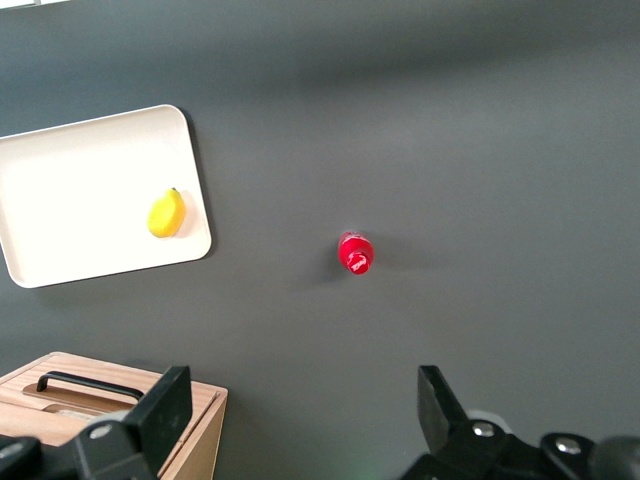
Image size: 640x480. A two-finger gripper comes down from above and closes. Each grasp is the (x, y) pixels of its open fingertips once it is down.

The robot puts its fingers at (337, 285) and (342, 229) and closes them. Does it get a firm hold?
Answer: No

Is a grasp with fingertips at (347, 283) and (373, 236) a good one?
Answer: Yes

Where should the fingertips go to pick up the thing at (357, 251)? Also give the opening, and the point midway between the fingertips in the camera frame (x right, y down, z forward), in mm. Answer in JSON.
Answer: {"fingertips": [[341, 236], [375, 278]], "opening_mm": 78, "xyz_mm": [48, 24, 545]}

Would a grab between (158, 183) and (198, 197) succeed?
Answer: No

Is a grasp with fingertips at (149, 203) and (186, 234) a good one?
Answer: Yes

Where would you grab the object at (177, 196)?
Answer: [[158, 194], [177, 240]]

